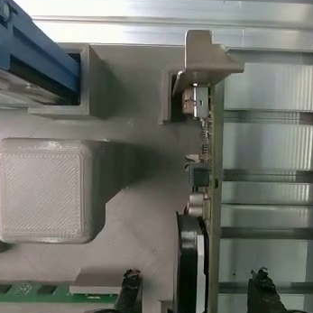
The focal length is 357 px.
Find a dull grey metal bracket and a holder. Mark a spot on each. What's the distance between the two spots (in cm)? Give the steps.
Dull grey metal bracket: pixel (207, 56), depth ~ 11.0 cm
Holder: pixel (40, 190), depth ~ 9.4 cm
Gap across the image ~ 6.1 cm
Depth gap = 11.0 - 9.4 = 1.6 cm
Distance = sqrt(gap across the image**2 + depth gap**2) = sqrt(6.1**2 + 1.6**2) = 6.3 cm
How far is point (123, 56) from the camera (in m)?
0.228
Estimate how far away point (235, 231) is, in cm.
24.5
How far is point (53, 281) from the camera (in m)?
0.239
